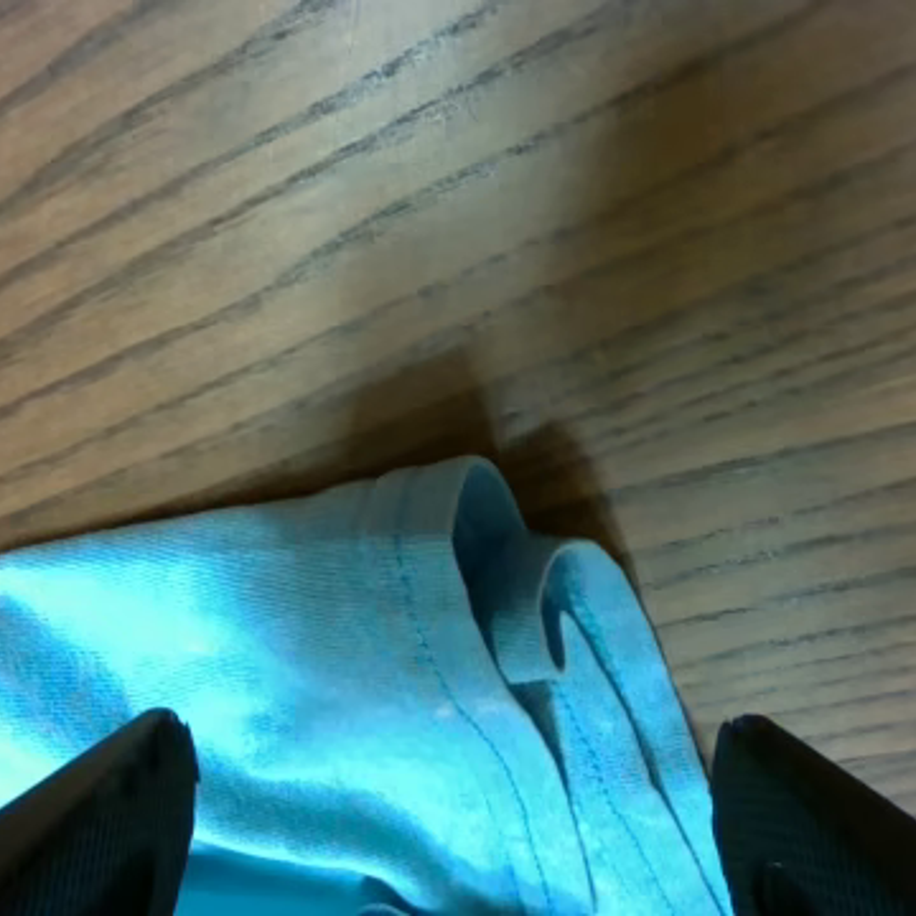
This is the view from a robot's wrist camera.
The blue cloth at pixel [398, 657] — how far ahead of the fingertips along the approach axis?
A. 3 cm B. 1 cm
A
